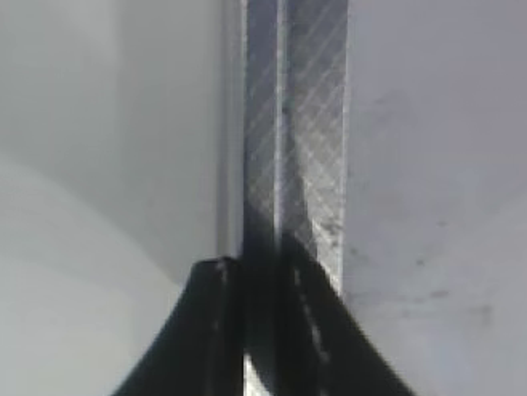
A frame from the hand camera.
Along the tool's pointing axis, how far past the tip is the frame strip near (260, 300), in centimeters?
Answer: 1.0 centimeters.
